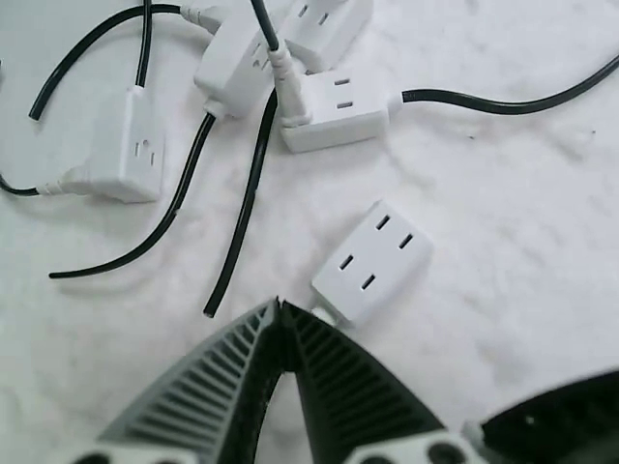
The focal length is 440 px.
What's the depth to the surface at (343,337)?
approx. 10.4 centimetres

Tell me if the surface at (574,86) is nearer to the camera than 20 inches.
yes

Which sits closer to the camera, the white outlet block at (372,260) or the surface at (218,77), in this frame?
the white outlet block at (372,260)

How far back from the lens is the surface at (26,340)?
approx. 22.1 centimetres

